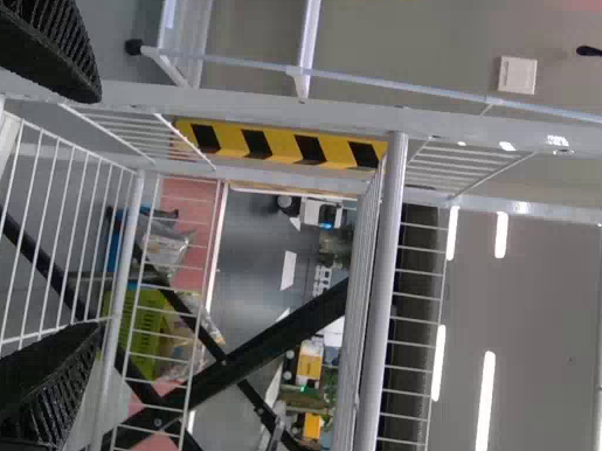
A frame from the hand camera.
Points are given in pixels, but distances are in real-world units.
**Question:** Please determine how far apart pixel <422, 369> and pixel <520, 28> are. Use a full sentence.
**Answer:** The distance separating pixel <422, 369> and pixel <520, 28> is roughly 147.6cm.

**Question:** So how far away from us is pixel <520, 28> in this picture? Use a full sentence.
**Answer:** The camera sees pixel <520, 28> at a depth of 156.8cm.

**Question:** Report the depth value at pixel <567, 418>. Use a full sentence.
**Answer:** From where the picture was taken, pixel <567, 418> is about 50.6cm away.

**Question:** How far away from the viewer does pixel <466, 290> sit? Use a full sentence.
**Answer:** Relative to the camera, pixel <466, 290> sits at a depth of 52.2cm.

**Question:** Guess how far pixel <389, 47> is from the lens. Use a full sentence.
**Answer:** The z-distance from the camera to pixel <389, 47> is 159.5cm.

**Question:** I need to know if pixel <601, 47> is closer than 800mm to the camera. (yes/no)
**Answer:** No

